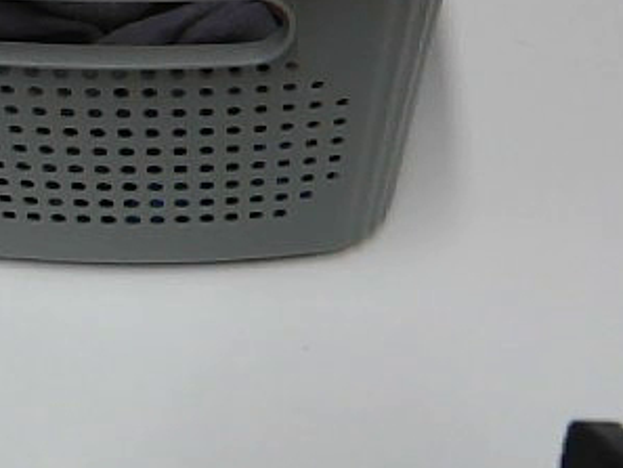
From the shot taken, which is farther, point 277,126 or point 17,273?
point 17,273

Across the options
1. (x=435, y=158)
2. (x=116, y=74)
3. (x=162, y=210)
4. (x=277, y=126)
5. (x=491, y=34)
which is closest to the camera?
(x=116, y=74)

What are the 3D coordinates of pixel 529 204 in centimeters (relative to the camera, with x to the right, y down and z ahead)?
(10.4, -1.4, 50.2)

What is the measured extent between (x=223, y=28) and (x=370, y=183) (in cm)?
9.0

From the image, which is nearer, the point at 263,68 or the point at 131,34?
the point at 263,68

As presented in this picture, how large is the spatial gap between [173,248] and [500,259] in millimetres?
149

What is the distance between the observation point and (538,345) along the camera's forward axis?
447 mm

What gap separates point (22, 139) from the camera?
387 millimetres

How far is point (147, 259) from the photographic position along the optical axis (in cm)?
44.9

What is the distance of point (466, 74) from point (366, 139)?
173 mm

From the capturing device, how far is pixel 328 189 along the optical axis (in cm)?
42.8

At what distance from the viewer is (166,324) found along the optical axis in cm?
44.0

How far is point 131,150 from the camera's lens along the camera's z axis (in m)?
0.399

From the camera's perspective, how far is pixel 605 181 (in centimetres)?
51.6

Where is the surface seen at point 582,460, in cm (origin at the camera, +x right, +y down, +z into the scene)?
(2.9, 2.4, 11.4)

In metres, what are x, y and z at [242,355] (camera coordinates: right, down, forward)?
(-0.029, 0.051, 0.432)

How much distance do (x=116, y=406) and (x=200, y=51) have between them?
0.487 ft

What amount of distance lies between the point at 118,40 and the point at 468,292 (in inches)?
7.38

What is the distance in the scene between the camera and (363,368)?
0.432m

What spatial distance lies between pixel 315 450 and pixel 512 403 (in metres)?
0.084

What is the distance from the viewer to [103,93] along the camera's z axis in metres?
0.368

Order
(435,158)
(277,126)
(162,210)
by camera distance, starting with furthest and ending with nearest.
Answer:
(435,158)
(162,210)
(277,126)

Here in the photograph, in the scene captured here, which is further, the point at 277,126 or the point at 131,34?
the point at 131,34
